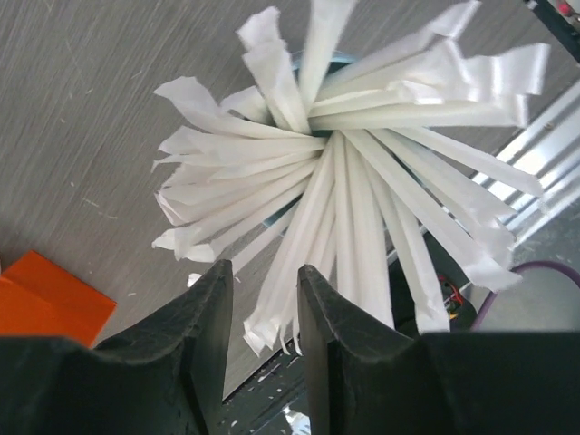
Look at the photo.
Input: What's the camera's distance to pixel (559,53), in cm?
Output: 33.0
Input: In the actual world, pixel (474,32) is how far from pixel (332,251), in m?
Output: 0.239
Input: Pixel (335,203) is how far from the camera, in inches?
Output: 8.6
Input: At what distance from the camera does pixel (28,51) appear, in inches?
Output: 13.0
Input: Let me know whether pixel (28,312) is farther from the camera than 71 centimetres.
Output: no
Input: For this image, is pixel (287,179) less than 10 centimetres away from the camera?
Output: no
